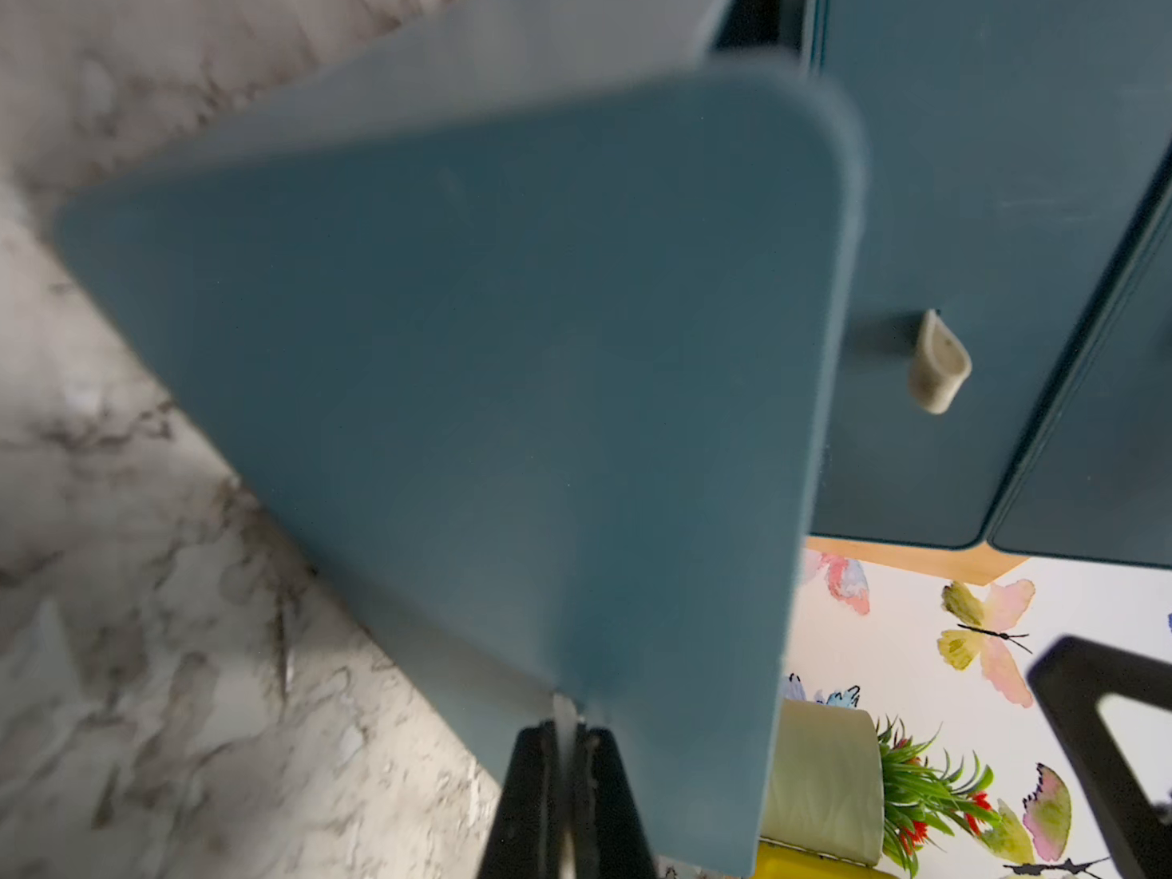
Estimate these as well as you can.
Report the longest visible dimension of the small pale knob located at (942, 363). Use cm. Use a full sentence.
Lengthwise, the small pale knob located at (942, 363) comes in at around 2.2 centimeters.
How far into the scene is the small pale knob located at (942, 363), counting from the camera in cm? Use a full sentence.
The scene depth at the small pale knob located at (942, 363) is 14.3 centimeters.
